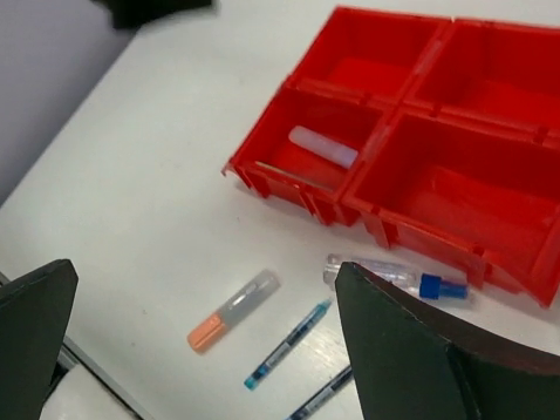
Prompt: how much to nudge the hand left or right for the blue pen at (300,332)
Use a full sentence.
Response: The left/right gap between the gripper fingers and the blue pen at (300,332) measures 8.5 centimeters right.

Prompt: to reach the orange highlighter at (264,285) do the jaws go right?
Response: Yes.

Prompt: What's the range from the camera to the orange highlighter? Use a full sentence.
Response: Measured from the camera, the orange highlighter is 50.0 centimeters away.

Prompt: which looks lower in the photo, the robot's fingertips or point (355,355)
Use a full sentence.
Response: Point (355,355) is lower in the photo.

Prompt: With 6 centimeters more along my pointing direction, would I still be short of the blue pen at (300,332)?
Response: Yes.

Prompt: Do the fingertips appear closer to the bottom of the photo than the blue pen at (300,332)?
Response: No.

